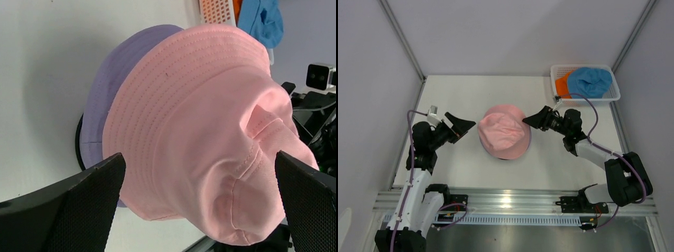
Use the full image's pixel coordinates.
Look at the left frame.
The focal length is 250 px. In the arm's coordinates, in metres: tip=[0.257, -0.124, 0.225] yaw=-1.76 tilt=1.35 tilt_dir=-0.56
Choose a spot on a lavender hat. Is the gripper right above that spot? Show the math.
Lavender hat: at (115, 76)
Spot straight below the gripper: (22, 173)
Offset right in the image ~ 0.009 m
Offset up in the image ~ 0.081 m
Image right, in the arm's axes = (cos(yaw), sin(yaw)) = (cos(-1.76), sin(-1.76)) = (-0.188, -0.982)
Image up, in the arm's axes = (-sin(yaw), cos(yaw)) = (0.982, -0.188)
Move = offset right * image right + offset up * image up = 0.009 * (-0.188, -0.982) + 0.081 * (0.982, -0.188) = (0.078, -0.024) m
Target = tip + move = (0.257, -0.124) + (0.078, -0.024) = (0.335, -0.148) m
Length of the move = sqrt(0.078**2 + (-0.024)**2) = 0.082 m
Lined up (within 0.02 m)? 0.082 >= 0.02, so no
